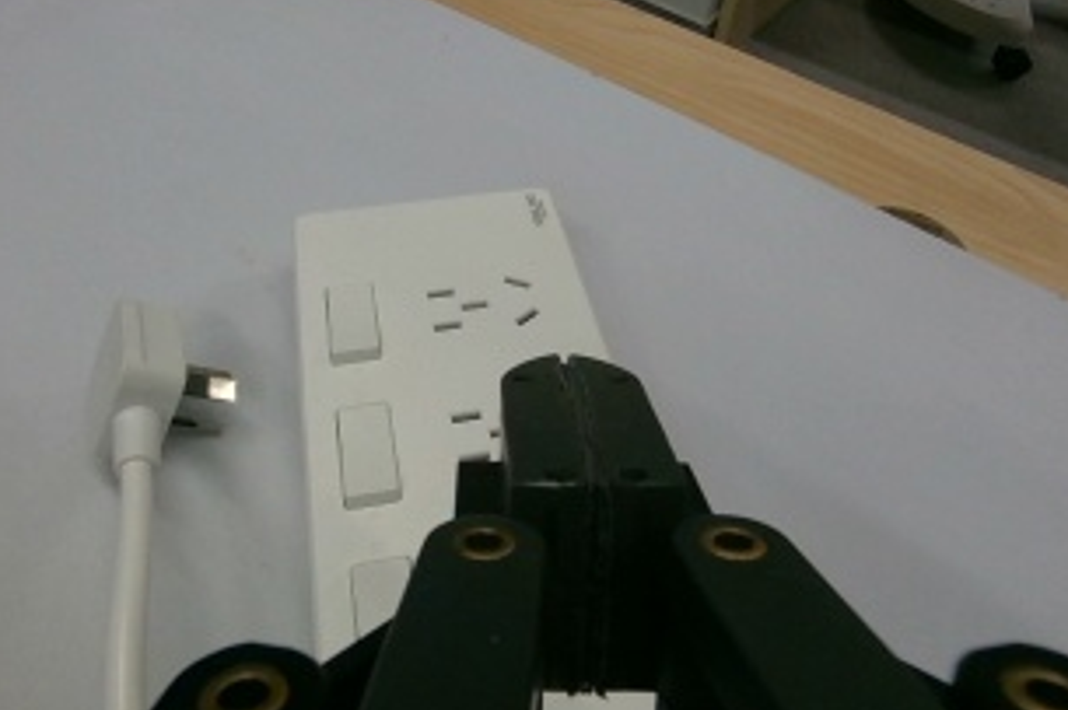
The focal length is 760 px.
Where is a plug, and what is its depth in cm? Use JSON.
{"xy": [152, 393], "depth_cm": 19.3}
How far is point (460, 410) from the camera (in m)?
0.200
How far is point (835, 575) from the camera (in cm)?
20.2
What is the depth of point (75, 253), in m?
0.266
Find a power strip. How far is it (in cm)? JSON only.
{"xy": [442, 288], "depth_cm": 22.6}
